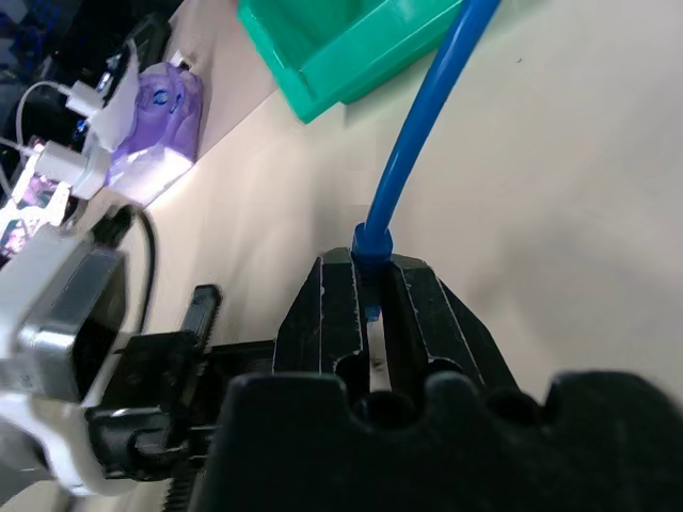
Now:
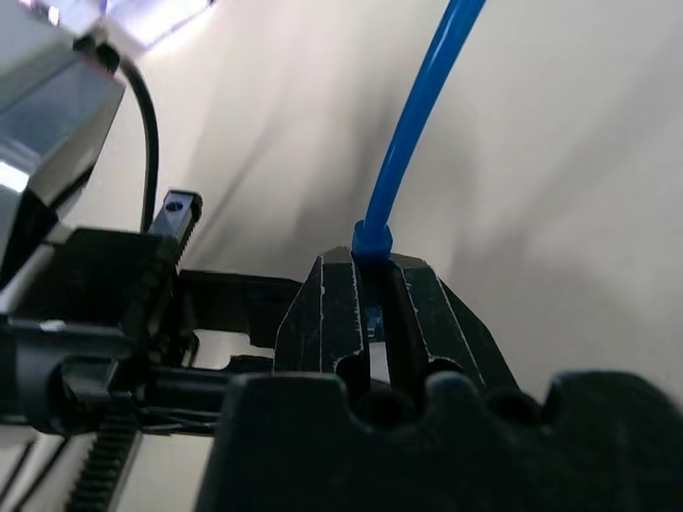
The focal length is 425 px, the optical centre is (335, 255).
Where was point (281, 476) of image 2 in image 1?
on the gripper
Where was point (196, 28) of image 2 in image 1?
[184, 182]
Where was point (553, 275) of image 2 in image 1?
hidden
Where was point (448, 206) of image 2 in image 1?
hidden
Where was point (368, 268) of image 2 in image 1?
on the gripper
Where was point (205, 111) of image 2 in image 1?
[201, 247]
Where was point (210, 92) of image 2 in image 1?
[202, 231]
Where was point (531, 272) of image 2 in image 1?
hidden
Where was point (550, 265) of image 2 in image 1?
hidden
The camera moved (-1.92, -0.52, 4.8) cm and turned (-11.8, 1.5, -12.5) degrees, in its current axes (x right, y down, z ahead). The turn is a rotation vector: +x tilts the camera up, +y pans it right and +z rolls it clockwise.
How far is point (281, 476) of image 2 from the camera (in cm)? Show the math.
In image 1: it moves with the camera, so can't triangulate
Depth: about 4.8 cm
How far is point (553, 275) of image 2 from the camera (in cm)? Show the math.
In image 1: hidden, so can't triangulate
Depth: about 11.4 cm
